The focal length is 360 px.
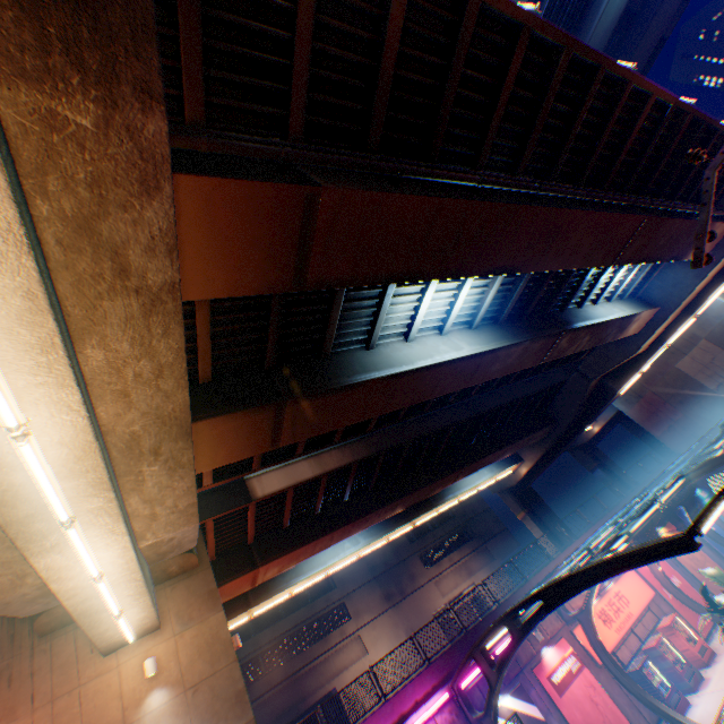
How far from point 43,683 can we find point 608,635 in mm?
23469

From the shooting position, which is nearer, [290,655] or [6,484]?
[6,484]

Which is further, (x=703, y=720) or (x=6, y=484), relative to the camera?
(x=703, y=720)

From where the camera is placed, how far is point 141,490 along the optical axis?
773 centimetres

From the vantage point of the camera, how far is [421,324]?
13.5m

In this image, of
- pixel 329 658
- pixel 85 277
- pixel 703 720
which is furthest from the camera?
pixel 329 658

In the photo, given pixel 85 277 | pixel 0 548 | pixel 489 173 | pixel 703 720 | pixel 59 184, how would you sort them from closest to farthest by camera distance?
pixel 59 184 < pixel 85 277 < pixel 0 548 < pixel 489 173 < pixel 703 720

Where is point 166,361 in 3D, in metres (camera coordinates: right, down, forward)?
(-3.23, -0.01, 5.99)

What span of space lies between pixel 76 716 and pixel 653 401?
41580 millimetres

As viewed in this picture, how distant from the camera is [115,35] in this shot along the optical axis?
3523 mm

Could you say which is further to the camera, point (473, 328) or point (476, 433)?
point (476, 433)

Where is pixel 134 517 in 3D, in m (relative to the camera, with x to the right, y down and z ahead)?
(-5.15, 3.51, 8.18)

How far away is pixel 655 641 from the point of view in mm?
17984

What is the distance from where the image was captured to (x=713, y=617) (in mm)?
18891

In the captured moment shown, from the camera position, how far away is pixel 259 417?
9.55 metres

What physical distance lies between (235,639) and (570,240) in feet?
60.4

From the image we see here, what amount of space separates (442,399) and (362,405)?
28.7 ft

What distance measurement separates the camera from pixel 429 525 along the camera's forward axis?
43844 mm

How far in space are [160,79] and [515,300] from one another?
47.0ft

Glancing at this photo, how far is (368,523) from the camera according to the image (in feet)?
68.6

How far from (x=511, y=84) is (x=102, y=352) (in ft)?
34.0

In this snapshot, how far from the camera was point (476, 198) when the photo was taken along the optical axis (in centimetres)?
868

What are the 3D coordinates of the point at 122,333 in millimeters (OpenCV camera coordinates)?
(-3498, -422, 5293)
